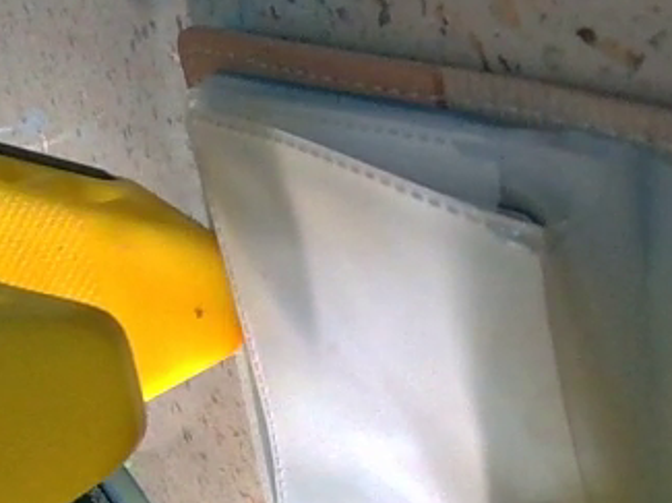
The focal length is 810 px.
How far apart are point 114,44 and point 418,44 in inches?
3.96

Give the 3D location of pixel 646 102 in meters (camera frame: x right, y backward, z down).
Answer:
(0.026, -0.066, -0.012)

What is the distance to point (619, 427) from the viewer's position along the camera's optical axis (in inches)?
2.87

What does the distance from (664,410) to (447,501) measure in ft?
0.111

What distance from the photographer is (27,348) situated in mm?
75

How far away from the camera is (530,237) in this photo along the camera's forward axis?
0.070m

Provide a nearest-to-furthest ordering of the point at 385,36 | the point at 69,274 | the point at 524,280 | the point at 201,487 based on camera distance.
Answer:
1. the point at 524,280
2. the point at 385,36
3. the point at 69,274
4. the point at 201,487

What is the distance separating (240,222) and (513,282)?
0.138 feet

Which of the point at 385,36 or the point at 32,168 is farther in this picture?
the point at 32,168

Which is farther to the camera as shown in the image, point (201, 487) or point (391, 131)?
point (201, 487)

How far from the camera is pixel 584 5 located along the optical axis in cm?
6.8

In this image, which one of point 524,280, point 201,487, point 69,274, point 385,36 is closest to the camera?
point 524,280

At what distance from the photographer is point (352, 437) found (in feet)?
0.346

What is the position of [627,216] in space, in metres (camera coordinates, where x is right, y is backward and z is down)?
(0.025, -0.066, -0.003)

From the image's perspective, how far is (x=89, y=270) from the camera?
0.116 meters

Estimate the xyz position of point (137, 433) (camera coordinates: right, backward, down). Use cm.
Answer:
(-1.9, -8.1, 1.8)

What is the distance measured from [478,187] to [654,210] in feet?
0.055

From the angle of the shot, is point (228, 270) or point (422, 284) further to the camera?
point (228, 270)

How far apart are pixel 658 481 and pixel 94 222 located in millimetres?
80

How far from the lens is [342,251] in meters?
0.091

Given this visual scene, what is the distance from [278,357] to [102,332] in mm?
37

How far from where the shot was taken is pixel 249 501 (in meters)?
0.205

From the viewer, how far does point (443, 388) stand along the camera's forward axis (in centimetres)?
8.7
